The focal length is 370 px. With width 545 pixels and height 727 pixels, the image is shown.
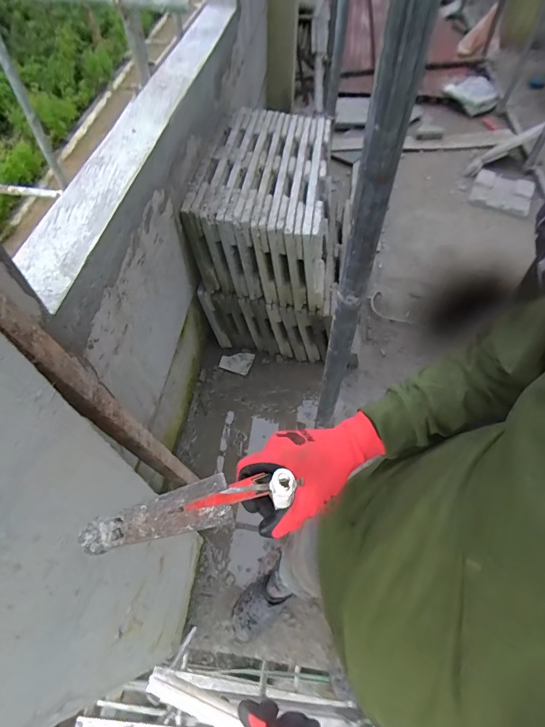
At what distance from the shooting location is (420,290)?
2036 millimetres

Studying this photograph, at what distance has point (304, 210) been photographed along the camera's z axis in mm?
1237

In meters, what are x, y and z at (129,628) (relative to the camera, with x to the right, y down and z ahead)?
(-0.256, 0.474, 0.670)

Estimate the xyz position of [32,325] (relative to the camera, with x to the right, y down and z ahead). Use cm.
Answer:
(-29.1, -4.6, 45.5)

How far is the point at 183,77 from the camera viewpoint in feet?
3.838

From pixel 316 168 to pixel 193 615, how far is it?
5.206ft

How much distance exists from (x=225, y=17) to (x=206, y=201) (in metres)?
1.174

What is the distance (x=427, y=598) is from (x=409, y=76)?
479 mm

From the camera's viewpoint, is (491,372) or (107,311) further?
(107,311)

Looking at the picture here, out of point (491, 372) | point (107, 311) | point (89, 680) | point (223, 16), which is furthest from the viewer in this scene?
point (223, 16)

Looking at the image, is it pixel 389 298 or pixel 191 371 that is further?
pixel 389 298

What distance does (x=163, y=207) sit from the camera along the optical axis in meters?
1.054

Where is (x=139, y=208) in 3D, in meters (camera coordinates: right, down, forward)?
(-0.326, -0.381, 0.918)

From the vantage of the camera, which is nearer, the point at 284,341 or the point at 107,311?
the point at 107,311

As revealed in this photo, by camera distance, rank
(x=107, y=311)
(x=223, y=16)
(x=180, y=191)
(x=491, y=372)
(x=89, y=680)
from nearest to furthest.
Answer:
(x=491, y=372) → (x=89, y=680) → (x=107, y=311) → (x=180, y=191) → (x=223, y=16)

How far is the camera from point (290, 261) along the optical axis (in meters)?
1.270

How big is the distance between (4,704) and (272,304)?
4.156 feet

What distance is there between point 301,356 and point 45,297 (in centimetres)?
116.6

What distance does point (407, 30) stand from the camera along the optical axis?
1.153ft

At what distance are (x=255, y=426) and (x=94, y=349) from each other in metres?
0.877

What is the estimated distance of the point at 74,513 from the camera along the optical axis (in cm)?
41.5

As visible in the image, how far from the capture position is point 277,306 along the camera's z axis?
1471 mm

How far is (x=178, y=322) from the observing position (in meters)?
1.330
